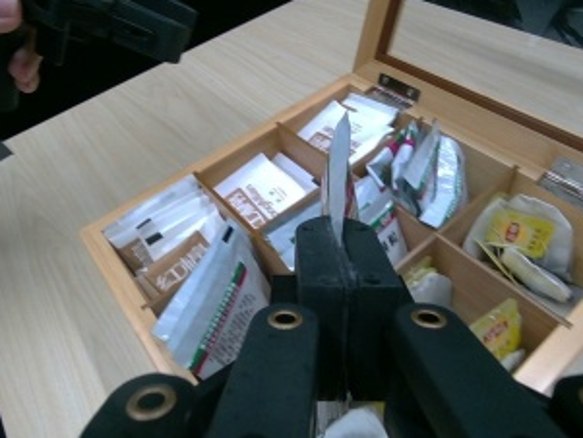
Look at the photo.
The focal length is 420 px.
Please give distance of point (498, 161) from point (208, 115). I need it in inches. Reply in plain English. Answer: About 11.9 inches.
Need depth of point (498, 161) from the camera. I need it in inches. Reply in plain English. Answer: Around 9.7 inches.
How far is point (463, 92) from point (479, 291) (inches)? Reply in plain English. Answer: My estimate is 5.2 inches.
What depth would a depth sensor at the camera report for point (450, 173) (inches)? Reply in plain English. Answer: Estimated at 9.4 inches.
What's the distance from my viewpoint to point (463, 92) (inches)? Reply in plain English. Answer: It's 10.6 inches away.
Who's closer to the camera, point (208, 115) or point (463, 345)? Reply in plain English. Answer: The closer one is point (463, 345).
